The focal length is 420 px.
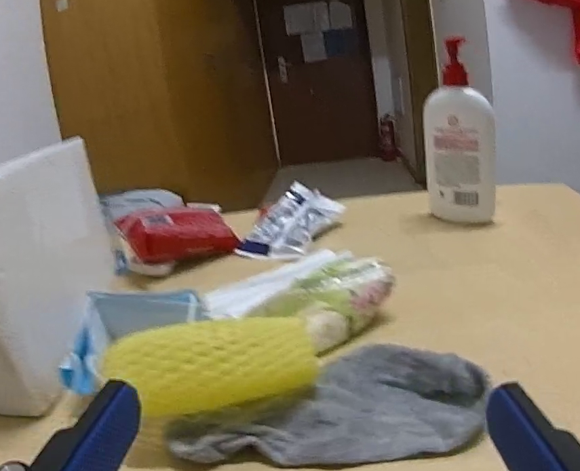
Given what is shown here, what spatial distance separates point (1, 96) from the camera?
1294 millimetres

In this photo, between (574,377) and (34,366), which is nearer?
(574,377)

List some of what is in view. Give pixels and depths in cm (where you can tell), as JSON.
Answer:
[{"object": "yellow foam net sleeve", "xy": [210, 369]}, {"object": "grey sock", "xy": [365, 417], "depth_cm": 19.7}, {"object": "white lotion pump bottle", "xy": [459, 148], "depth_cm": 39.8}, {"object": "red packet", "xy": [175, 233], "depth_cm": 41.4}, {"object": "blue-white sachet", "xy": [292, 217], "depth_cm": 46.2}, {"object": "floral plastic pack", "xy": [332, 298], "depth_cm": 26.9}]

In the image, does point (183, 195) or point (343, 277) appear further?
point (183, 195)

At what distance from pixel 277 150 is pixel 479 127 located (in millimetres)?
3908

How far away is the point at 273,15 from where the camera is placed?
3.717 metres

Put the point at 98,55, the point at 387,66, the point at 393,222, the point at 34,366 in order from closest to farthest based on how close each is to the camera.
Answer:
the point at 34,366 < the point at 393,222 < the point at 98,55 < the point at 387,66

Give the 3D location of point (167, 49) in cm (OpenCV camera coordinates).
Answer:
(-53.1, -80.2, 160.6)

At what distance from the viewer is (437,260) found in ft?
1.196

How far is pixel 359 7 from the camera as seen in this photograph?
11.800 feet

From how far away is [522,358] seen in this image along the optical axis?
0.224 m

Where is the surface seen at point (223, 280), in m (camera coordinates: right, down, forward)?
(-0.064, 0.043, 0.395)

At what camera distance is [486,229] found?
1.336 feet

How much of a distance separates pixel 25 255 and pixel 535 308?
371 millimetres

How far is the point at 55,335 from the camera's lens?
0.882 ft

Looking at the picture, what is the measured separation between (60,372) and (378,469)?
0.201m

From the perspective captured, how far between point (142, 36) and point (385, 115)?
288.9 cm

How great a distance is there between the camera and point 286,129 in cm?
413.4
